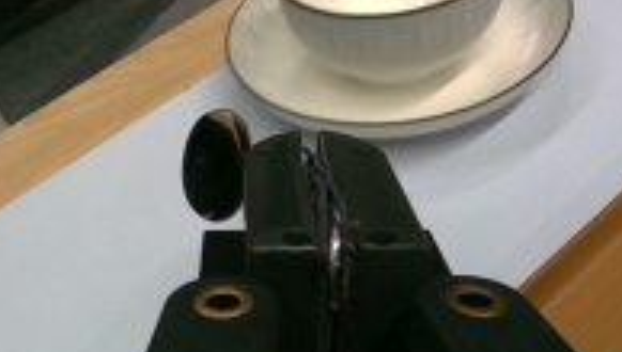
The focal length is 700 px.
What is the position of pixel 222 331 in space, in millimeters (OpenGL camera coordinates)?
(-9, -16, -70)

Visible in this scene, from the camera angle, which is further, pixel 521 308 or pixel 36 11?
pixel 36 11

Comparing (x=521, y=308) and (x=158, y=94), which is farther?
(x=158, y=94)

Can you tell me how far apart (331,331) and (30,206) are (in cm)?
31.7

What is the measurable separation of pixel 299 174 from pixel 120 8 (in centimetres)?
173.7

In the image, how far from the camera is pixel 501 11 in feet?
1.265

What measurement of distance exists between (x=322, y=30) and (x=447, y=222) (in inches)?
4.09

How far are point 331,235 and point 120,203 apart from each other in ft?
0.930

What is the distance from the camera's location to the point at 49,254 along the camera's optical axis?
0.335 metres

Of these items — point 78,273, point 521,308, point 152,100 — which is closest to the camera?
point 521,308

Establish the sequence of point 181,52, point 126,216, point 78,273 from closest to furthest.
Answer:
point 78,273
point 126,216
point 181,52

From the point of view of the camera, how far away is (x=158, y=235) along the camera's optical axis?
0.333 metres

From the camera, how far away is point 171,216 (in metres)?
0.340

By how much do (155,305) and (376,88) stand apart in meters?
0.160

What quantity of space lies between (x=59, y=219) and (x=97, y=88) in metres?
0.139

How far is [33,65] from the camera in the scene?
5.266 feet

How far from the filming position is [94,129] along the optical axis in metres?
0.430

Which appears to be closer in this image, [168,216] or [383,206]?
[383,206]

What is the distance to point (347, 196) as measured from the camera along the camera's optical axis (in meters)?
0.094

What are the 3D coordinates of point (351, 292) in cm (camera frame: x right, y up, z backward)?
(0.4, -1.4, -8.2)

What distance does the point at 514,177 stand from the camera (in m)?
0.325

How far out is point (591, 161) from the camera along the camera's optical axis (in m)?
0.325

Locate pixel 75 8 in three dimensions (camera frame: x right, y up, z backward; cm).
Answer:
(-61.8, 44.0, -175.7)
